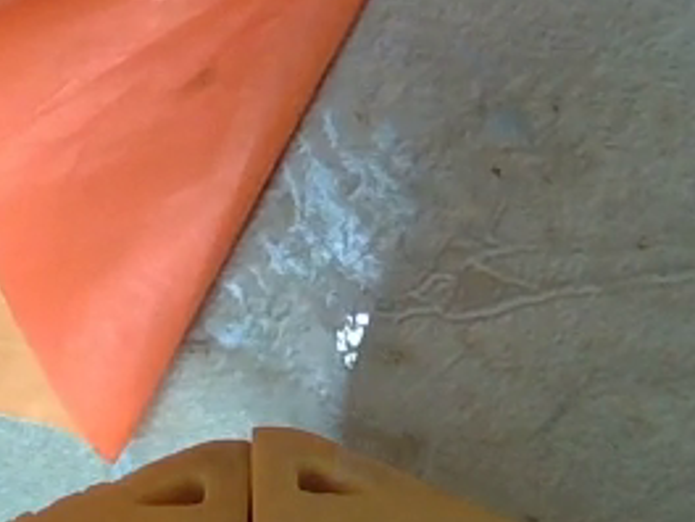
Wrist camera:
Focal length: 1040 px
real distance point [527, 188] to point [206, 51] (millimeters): 29
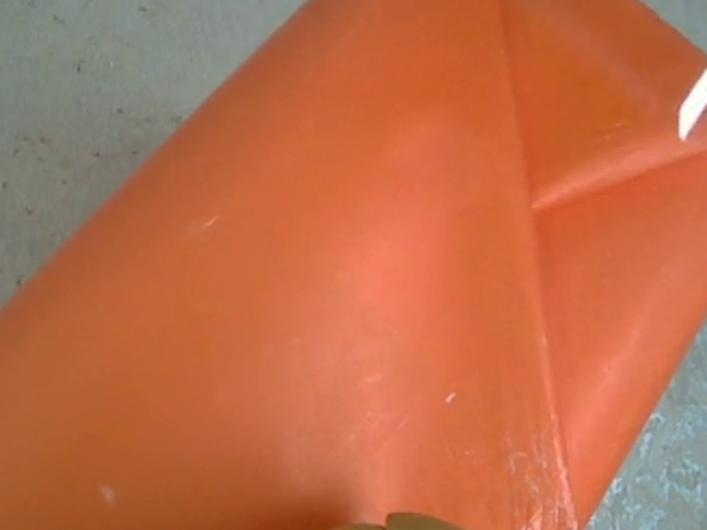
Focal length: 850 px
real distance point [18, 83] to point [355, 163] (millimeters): 174
